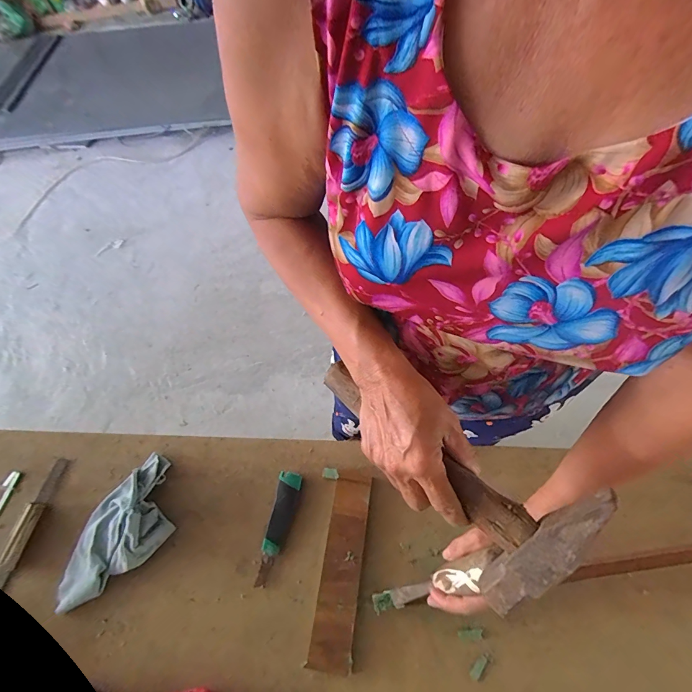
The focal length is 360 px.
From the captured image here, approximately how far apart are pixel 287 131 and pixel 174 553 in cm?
62.4

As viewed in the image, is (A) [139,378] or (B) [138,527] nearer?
(B) [138,527]

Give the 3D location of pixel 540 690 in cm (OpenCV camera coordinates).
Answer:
(25.0, 44.3, 46.6)

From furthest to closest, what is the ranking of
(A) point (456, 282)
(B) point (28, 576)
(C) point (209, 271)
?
(C) point (209, 271) → (B) point (28, 576) → (A) point (456, 282)

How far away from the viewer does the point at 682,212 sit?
170 mm

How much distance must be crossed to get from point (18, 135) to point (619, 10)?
2540mm

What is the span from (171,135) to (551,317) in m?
2.316

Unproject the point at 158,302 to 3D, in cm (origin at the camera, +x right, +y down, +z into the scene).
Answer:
(-76.5, -17.8, 147.6)

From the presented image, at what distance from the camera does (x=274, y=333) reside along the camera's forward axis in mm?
1397

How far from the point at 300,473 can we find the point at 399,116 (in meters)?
0.559

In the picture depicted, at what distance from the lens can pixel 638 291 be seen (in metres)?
0.197

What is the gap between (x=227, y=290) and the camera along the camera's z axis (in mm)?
1521

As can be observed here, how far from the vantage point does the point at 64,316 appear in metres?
1.421

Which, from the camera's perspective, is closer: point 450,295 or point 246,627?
point 450,295

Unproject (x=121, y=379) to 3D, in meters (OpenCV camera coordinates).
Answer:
(-0.810, 0.120, 1.308)

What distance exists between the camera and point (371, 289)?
263 mm

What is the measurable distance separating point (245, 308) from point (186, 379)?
359 mm

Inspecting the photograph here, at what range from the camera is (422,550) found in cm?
56.1

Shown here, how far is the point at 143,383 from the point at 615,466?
1.360 m

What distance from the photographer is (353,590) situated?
20.94 inches

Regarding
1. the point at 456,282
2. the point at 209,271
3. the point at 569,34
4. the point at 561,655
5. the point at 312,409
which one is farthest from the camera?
the point at 209,271

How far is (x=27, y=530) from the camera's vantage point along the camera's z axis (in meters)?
0.576

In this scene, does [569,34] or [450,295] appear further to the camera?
[450,295]
